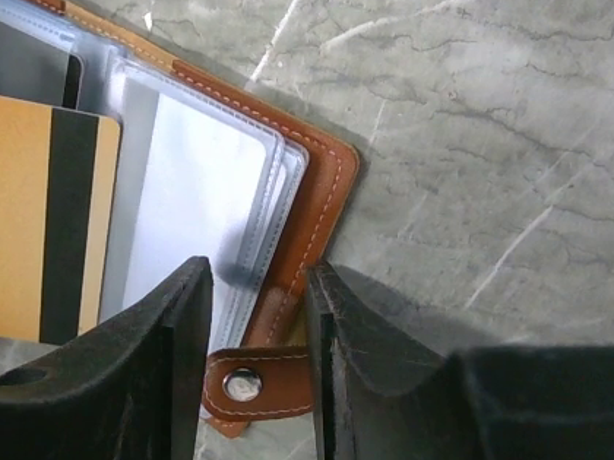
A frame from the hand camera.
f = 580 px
(1) Is the gold credit card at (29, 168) leftwards compared to the claw? Reply YES or NO.
Solution: YES
(2) In the direction the fingers point, how far is the gold credit card ahead of the jaws?
Solution: It's 1.1 inches.
